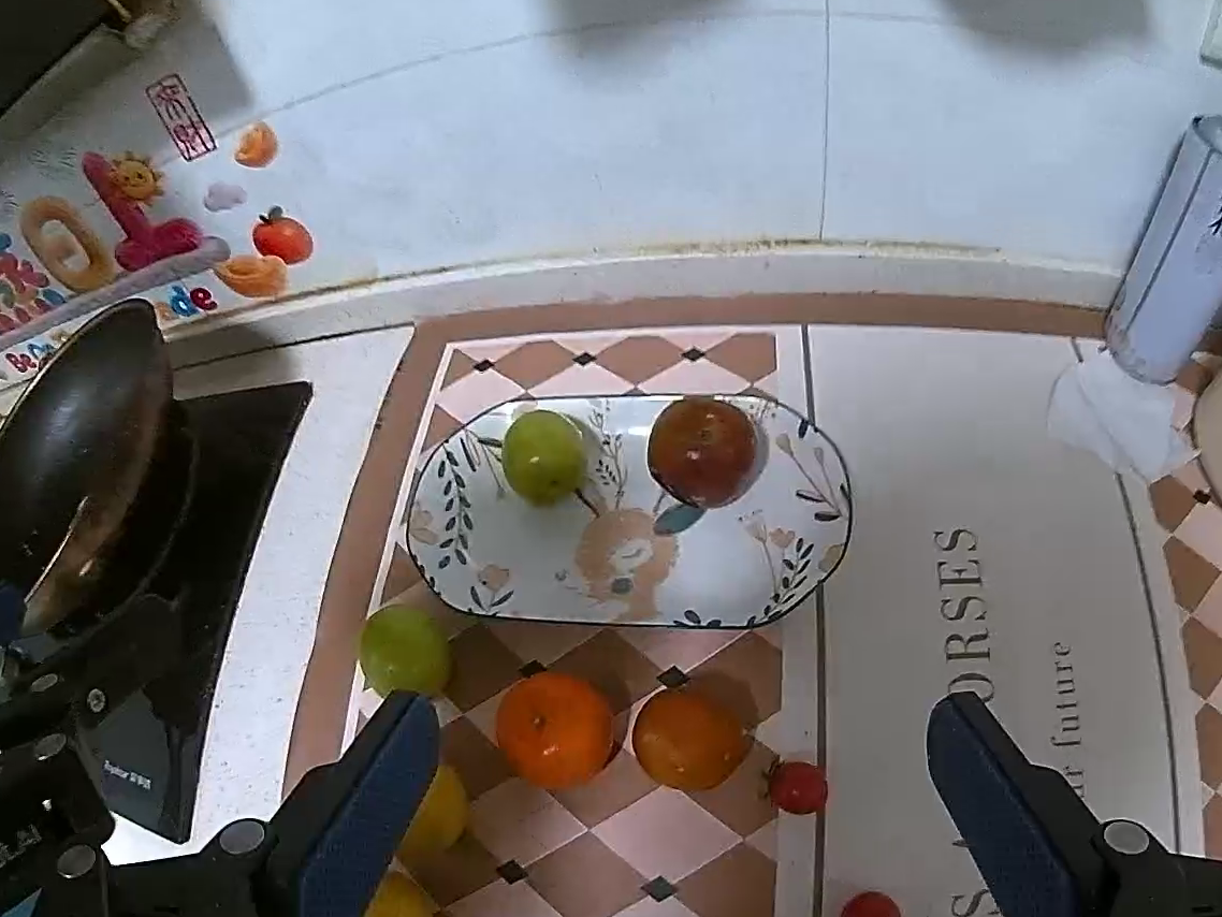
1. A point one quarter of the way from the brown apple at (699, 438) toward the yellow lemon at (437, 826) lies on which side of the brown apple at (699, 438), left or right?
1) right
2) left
2
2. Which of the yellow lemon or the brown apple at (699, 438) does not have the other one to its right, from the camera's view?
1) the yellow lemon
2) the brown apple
2
